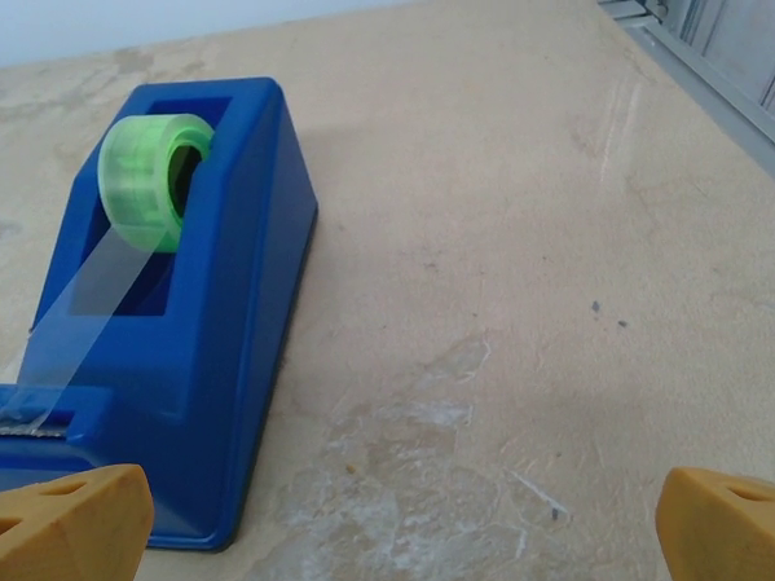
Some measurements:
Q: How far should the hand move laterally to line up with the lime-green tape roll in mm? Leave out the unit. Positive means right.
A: -73
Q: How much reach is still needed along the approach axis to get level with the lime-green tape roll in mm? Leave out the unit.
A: 79
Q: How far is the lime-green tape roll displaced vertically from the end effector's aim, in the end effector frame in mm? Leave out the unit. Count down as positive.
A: -46
